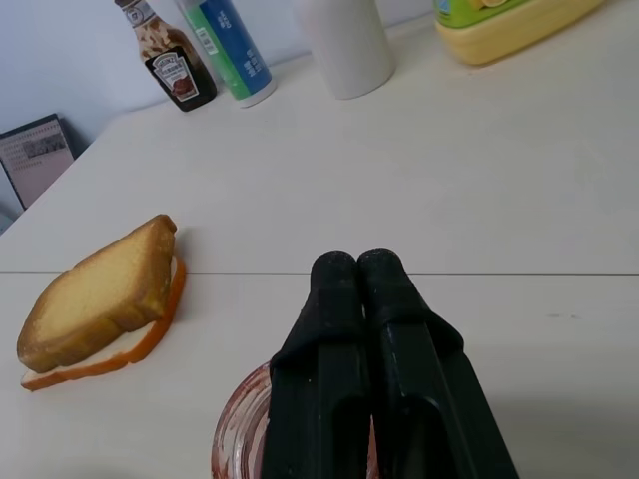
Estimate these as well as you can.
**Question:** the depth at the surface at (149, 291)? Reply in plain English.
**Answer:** That's 0.288 m.

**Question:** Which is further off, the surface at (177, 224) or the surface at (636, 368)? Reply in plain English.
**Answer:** The surface at (177, 224) lies farther out.

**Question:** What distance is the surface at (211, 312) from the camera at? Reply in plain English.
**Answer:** The depth is 0.292 m.

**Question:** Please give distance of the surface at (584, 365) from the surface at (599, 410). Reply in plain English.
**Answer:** roughly 0.019 m

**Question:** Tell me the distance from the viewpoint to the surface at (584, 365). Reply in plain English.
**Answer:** Roughly 0.168 m.

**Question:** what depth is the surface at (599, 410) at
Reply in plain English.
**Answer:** The surface at (599, 410) sits about 0.156 m away.

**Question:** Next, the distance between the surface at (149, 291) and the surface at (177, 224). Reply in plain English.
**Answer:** I'd say 0.128 m.

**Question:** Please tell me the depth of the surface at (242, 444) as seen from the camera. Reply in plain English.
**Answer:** That's 0.118 m.

